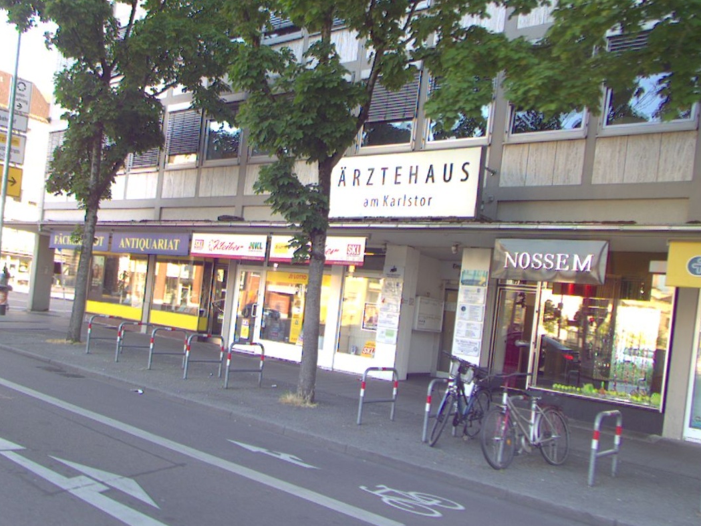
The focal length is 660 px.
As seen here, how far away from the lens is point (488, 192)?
14.0 meters

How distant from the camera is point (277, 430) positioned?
8.54 metres

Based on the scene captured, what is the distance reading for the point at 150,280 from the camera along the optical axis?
19.9 meters

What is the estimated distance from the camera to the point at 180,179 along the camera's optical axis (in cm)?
1966

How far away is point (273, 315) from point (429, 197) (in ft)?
25.0

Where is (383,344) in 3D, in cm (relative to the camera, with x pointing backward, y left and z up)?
(-1488, -69, -177)

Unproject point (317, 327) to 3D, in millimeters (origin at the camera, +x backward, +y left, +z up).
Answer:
(-10602, 544, -1000)

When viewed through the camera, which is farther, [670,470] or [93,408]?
[670,470]

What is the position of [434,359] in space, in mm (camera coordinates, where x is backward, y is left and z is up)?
(-16728, -2046, -2349)

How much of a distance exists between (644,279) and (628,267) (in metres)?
1.35

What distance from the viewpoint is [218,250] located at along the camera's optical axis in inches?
631

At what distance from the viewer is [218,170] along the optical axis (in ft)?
61.3

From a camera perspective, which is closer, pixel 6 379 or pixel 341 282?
pixel 6 379

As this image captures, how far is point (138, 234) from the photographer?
17990 millimetres

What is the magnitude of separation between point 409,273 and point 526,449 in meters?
7.10

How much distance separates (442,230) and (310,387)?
3.80 m

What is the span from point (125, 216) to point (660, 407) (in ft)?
52.9

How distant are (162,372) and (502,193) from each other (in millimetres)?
7510

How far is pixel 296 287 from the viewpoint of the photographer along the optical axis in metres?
16.6

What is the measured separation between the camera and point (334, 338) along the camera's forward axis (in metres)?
15.7

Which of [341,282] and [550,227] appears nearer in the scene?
[550,227]

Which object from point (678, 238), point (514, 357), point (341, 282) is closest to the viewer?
point (678, 238)

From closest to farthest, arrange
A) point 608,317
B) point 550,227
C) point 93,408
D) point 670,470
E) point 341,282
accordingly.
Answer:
point 93,408
point 670,470
point 550,227
point 608,317
point 341,282
